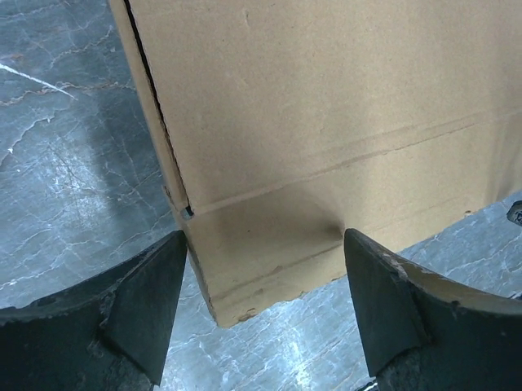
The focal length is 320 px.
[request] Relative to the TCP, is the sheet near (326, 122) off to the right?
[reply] Yes.
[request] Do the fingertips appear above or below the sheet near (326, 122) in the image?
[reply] Below.
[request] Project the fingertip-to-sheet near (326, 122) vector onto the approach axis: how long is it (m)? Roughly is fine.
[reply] 0.03 m.
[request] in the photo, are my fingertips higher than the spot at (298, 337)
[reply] Yes.
